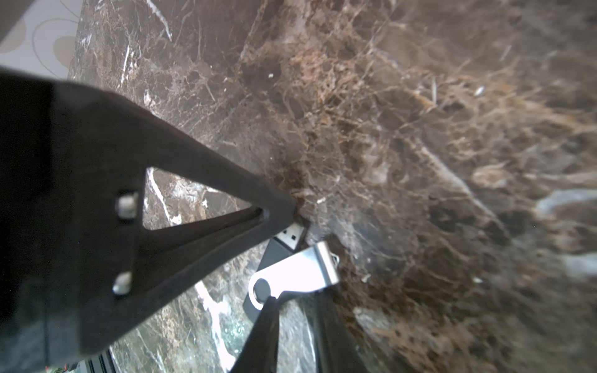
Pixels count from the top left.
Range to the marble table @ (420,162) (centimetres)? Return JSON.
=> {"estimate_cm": 8.1}
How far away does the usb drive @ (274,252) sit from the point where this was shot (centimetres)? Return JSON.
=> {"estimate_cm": 11.1}
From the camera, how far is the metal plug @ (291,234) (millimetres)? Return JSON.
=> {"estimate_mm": 107}
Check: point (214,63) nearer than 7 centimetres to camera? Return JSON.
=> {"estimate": false}
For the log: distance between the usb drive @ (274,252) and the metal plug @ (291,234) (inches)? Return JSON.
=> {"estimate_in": 0.6}
